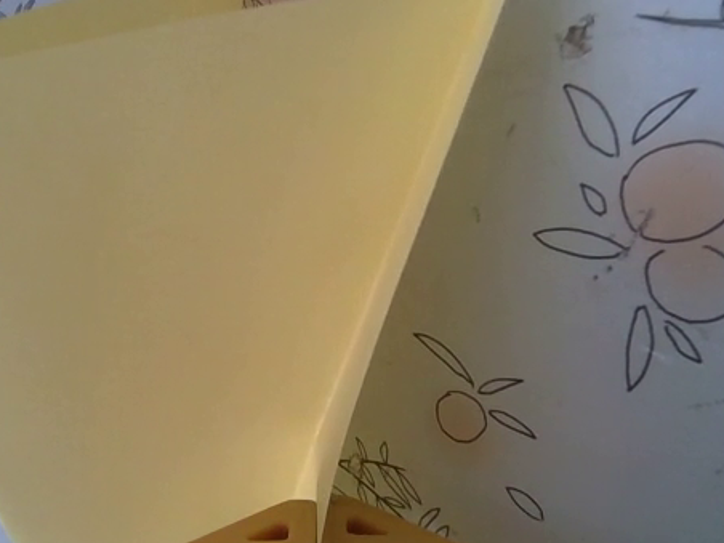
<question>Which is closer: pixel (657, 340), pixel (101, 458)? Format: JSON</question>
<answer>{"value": "pixel (657, 340)"}</answer>
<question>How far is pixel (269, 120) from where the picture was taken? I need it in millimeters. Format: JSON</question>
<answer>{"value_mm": 84}</answer>
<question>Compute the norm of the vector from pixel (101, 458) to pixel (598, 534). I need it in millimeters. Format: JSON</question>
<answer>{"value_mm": 74}</answer>
